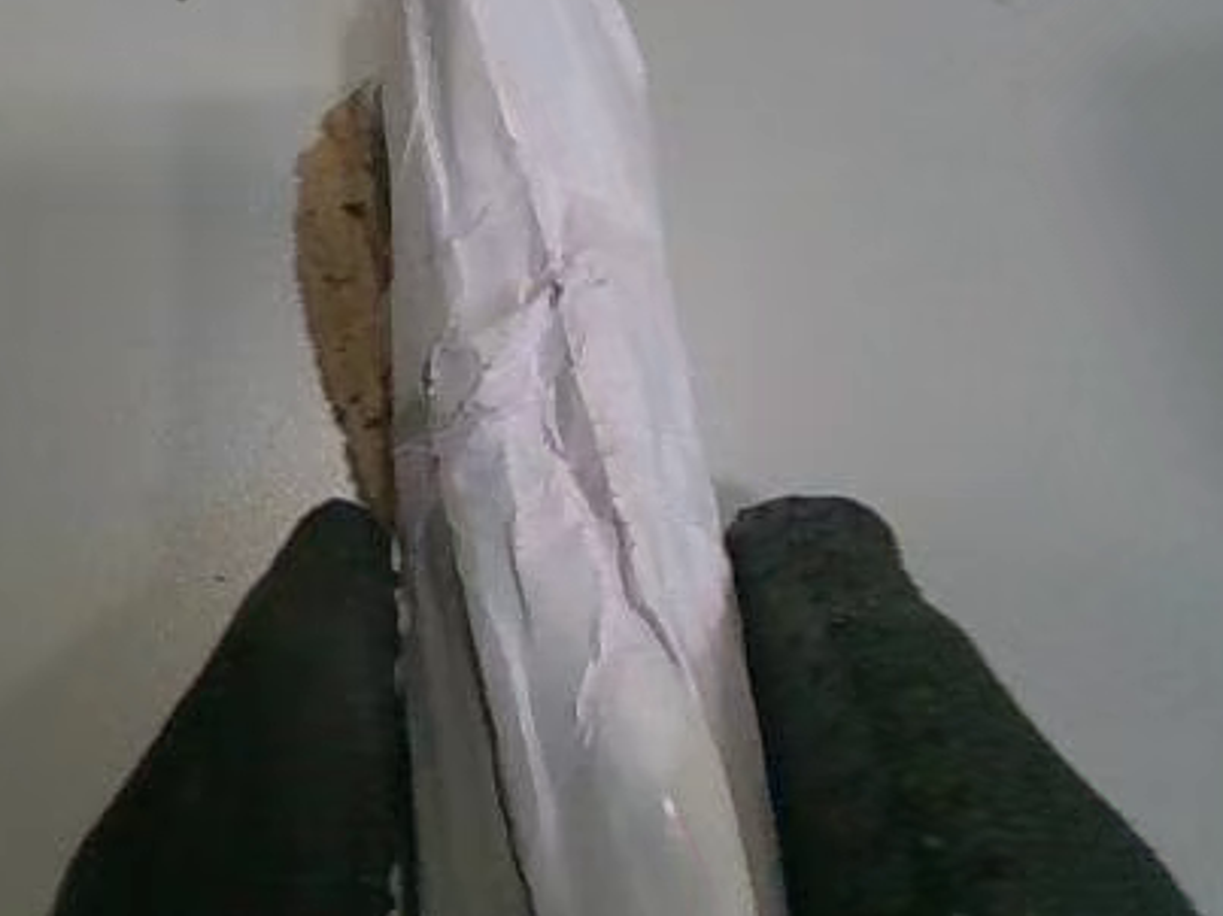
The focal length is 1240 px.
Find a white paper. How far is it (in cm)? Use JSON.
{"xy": [596, 829], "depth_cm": 7.2}
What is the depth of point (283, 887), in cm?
6.4
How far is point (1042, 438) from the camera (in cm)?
11.2
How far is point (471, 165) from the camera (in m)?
0.098
